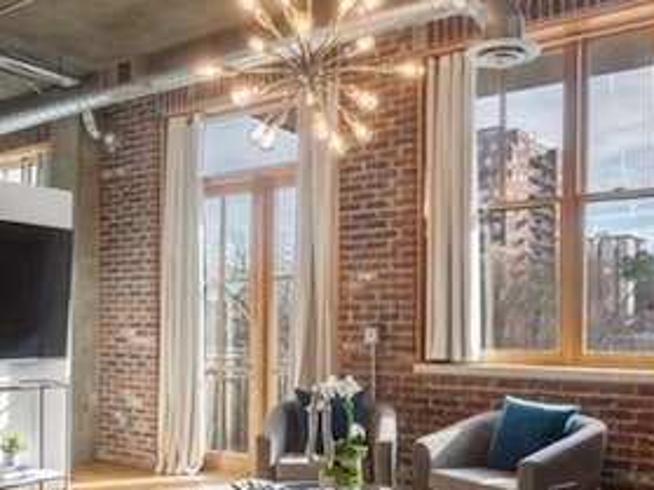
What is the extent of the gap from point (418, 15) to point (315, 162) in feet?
4.36

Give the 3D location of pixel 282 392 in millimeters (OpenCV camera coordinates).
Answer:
(-337, 1110, 5769)

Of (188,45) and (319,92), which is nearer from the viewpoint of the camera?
(319,92)

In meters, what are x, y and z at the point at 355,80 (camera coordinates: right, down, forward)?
(0.18, -1.08, 5.40)

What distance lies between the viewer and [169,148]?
258 inches

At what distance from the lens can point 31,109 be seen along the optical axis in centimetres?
646

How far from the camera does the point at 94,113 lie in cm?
702

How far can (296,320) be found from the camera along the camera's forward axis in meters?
5.48

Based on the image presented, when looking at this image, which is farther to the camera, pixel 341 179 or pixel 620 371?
pixel 341 179

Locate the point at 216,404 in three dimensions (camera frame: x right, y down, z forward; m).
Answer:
(-0.92, 1.33, 6.36)

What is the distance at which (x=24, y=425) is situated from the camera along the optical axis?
5580 millimetres

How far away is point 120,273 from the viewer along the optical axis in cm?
685

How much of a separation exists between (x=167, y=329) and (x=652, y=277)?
3.72m

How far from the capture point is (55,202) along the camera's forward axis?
598 cm

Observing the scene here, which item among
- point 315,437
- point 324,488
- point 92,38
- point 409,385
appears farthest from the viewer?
point 92,38

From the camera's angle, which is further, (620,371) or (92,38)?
(92,38)

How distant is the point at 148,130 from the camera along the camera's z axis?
6753 mm

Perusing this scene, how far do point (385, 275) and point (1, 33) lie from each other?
3306 mm

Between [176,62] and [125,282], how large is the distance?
6.80 feet

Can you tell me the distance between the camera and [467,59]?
15.7 feet

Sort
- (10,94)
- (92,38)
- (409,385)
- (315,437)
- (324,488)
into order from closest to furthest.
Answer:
(324,488)
(315,437)
(409,385)
(92,38)
(10,94)

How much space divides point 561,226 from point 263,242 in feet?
8.06

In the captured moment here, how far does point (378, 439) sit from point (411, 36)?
2.55 m
